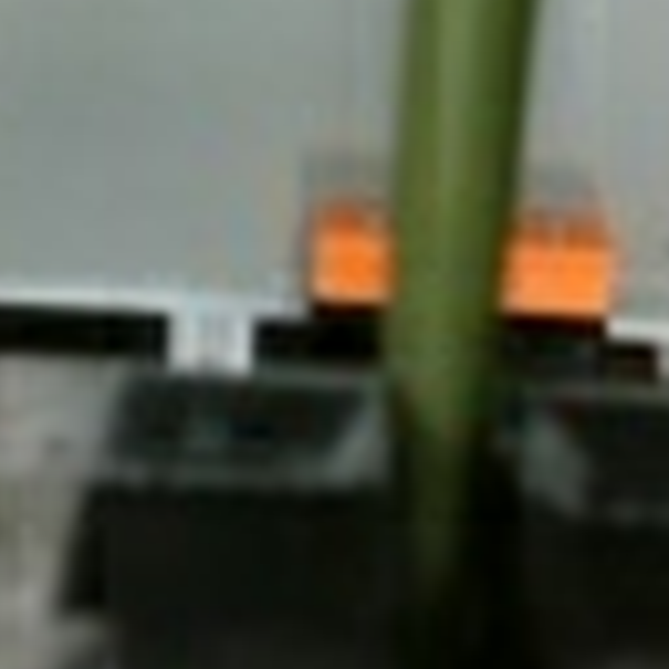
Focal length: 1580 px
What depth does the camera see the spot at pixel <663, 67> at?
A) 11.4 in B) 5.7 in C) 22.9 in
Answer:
A
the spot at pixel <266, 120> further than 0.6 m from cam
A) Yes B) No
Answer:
B
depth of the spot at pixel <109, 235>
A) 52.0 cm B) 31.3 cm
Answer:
B
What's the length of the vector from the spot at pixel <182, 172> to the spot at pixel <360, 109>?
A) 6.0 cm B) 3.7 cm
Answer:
B
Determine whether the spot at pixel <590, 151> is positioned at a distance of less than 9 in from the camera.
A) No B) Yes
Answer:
A
